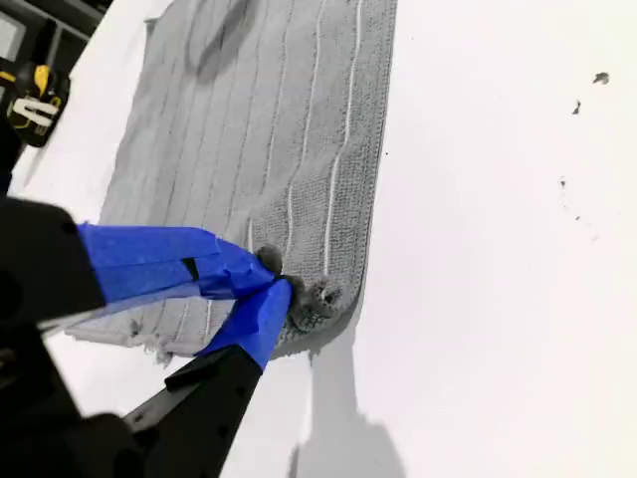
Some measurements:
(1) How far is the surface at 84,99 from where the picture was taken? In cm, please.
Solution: 57.3 centimetres, roughly.
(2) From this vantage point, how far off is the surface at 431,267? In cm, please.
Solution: 13.9 centimetres.
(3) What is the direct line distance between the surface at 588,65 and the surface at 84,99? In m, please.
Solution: approx 0.598 metres
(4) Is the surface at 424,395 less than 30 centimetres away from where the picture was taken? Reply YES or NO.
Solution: YES
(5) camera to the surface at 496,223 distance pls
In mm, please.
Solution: That's 129 millimetres.
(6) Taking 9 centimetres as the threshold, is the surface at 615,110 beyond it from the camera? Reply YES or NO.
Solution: YES
